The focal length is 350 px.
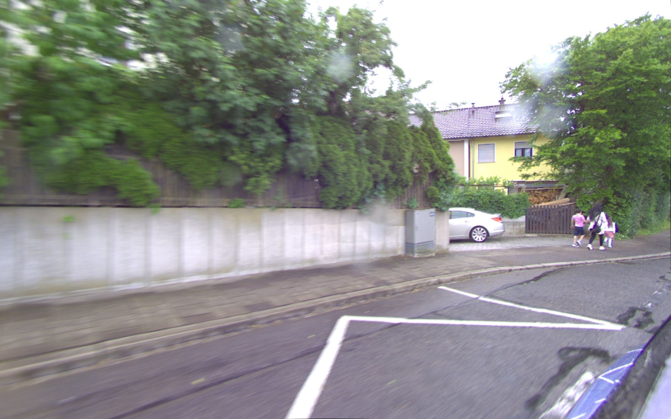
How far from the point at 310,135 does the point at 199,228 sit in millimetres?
2607

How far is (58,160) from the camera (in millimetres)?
4323

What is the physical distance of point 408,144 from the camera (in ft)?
27.1

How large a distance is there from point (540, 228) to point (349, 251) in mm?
11450

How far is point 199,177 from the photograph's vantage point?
5.65m

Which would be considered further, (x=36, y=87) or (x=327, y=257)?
(x=327, y=257)

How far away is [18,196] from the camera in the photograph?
446 cm

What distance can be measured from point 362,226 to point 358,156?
1.67m

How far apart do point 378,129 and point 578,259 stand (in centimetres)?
721

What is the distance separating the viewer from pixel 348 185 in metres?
7.43

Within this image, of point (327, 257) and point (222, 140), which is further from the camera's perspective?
point (327, 257)

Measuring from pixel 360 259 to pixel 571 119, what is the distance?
1187 cm

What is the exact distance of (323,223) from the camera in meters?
7.60

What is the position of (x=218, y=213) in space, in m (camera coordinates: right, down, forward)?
(-1.97, 0.14, 6.10)

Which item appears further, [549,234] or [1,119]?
[549,234]

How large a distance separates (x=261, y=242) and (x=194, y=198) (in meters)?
1.49

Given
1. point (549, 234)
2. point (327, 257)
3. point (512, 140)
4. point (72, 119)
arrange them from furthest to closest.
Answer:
1. point (512, 140)
2. point (549, 234)
3. point (327, 257)
4. point (72, 119)

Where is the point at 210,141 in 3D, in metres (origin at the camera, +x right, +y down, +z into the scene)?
(-1.84, -0.93, 5.28)

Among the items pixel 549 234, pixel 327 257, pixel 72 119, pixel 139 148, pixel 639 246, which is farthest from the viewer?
pixel 549 234

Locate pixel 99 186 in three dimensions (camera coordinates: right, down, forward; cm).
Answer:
(-333, -26, 499)

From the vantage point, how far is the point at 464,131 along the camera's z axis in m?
27.6

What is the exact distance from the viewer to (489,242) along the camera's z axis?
13280 millimetres

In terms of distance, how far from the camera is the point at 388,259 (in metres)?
8.33
